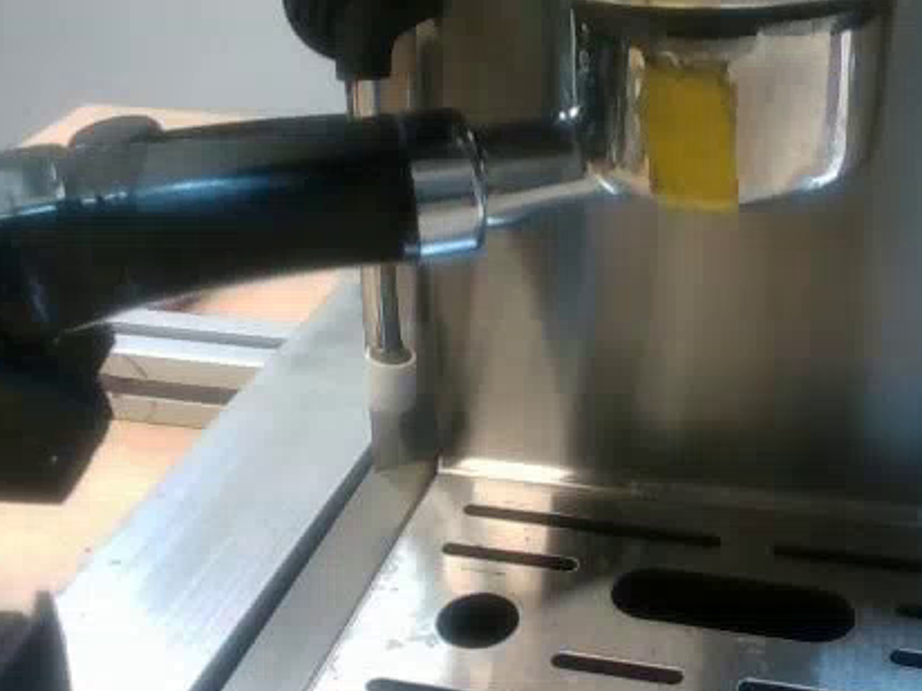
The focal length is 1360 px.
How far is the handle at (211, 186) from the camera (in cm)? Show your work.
True size ≈ 2.6 cm
Edges: (202, 127), (227, 282)
Apparent size = √((227 − 202)² + (282 − 127)²) = 157 px
Distance from the camera = focal length × true size / apparent size = 1360 × 2.6 / 157 = 22.5 cm
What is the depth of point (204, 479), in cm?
37.3
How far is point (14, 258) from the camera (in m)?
0.213
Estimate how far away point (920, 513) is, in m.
0.335
